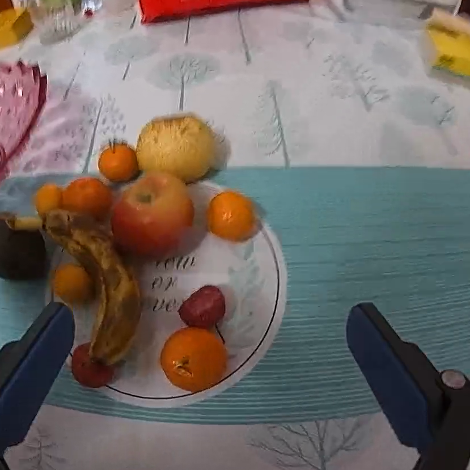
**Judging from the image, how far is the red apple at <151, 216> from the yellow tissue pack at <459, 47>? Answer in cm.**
48.2 cm.

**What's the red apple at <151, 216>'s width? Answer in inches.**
2.3 in.

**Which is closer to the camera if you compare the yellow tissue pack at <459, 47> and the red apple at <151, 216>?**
The red apple.

